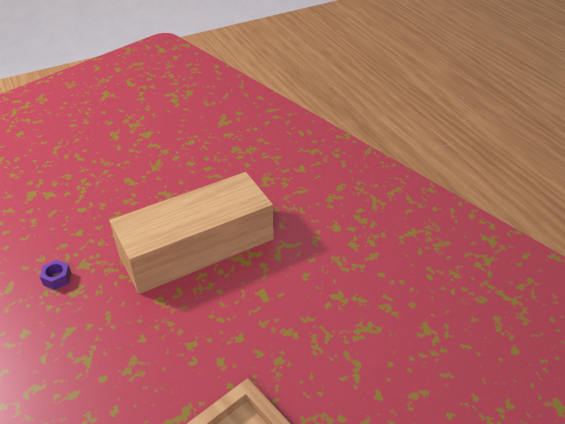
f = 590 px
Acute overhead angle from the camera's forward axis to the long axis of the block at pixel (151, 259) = 60 deg
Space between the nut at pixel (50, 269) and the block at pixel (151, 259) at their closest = 1.3 inches
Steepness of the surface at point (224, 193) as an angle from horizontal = 0 deg
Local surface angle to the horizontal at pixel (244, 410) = 1 deg
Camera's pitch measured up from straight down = 47 deg
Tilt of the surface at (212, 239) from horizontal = 90 deg
